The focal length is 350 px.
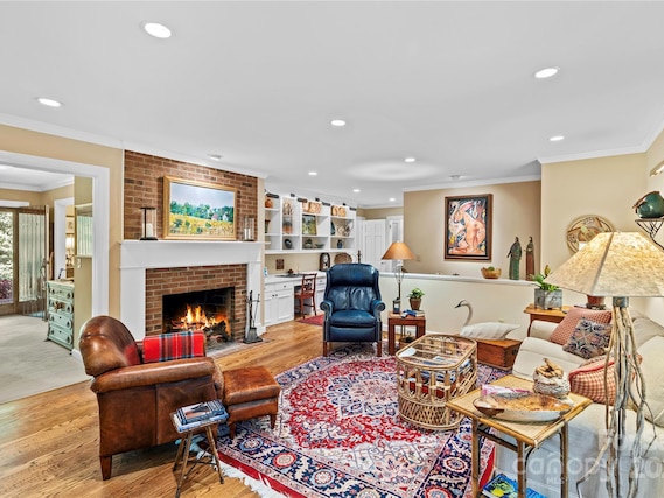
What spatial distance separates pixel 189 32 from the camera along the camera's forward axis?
1.82 metres

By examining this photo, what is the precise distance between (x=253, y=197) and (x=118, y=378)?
3688 mm

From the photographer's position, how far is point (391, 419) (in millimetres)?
2713

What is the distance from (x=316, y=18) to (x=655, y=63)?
2034 millimetres

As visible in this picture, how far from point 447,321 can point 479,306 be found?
52 cm

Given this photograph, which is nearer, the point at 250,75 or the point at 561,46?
the point at 561,46

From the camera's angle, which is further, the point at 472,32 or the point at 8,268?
the point at 8,268

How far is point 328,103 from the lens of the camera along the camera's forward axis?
8.78 feet

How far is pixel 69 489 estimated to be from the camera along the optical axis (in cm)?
204

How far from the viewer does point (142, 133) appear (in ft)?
11.7

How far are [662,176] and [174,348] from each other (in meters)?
4.47

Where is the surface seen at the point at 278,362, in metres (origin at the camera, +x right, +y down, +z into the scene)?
(-0.63, 1.35, 4.14)

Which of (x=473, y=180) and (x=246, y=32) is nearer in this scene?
(x=246, y=32)

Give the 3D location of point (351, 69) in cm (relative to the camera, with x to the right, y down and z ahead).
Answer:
(13, -111, 214)

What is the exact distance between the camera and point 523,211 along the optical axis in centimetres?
538

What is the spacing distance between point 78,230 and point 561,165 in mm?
6102

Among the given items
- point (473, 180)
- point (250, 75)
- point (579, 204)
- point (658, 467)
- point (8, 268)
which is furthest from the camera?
point (8, 268)

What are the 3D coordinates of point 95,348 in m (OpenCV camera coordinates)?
(-1.41, 0.59, 2.12)

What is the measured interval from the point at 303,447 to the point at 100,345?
145 centimetres

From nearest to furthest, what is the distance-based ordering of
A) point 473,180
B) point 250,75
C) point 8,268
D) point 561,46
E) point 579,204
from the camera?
1. point 561,46
2. point 250,75
3. point 579,204
4. point 473,180
5. point 8,268

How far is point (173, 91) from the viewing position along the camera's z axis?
8.35 ft

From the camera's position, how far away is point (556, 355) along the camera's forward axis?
291 cm

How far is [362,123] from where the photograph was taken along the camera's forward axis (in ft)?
10.1
